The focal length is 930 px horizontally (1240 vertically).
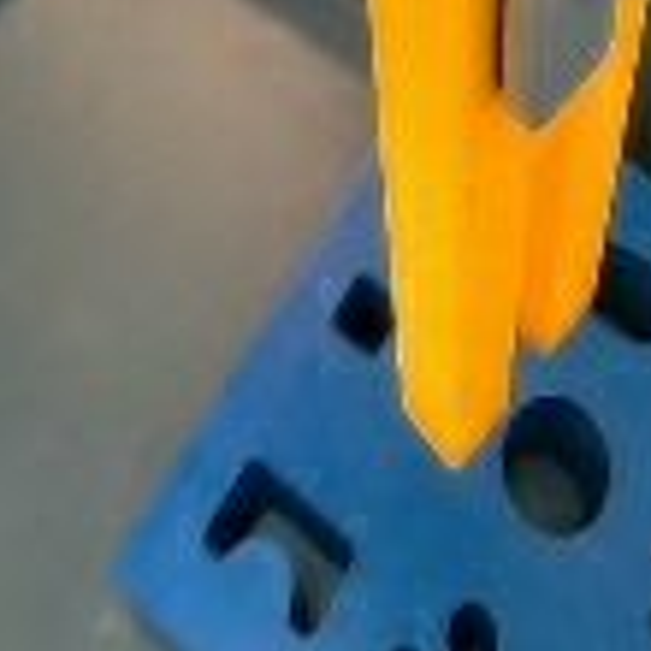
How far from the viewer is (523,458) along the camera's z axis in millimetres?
400

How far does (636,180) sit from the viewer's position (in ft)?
1.287

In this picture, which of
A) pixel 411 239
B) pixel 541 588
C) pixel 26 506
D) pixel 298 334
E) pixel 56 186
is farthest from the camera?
pixel 56 186

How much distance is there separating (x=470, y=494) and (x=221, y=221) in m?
0.171

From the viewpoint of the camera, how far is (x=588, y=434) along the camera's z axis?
37.0 cm

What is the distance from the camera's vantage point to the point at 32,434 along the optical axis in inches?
16.95

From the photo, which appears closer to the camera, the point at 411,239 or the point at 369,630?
the point at 411,239

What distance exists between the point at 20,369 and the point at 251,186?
0.402 feet

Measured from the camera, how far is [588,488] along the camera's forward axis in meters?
0.387

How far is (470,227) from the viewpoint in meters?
0.171

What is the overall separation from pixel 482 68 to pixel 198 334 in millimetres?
310

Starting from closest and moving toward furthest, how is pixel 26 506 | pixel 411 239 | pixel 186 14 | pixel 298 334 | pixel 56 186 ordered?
1. pixel 411 239
2. pixel 298 334
3. pixel 26 506
4. pixel 56 186
5. pixel 186 14

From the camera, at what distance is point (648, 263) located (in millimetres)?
382

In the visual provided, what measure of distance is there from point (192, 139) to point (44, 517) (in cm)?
15.2

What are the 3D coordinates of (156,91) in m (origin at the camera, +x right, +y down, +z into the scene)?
(-0.087, -0.092, 0.487)

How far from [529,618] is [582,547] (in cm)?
2.9

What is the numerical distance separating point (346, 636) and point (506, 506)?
0.069 meters

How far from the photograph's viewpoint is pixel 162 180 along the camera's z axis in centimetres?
46.9

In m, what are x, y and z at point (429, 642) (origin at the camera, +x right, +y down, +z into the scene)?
(0.038, 0.084, 0.339)

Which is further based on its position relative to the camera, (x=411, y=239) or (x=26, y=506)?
(x=26, y=506)

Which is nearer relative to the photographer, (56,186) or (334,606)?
(334,606)

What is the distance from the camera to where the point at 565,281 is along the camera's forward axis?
217 mm

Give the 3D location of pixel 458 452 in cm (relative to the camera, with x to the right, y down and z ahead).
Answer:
(3.4, 2.4, 23.5)
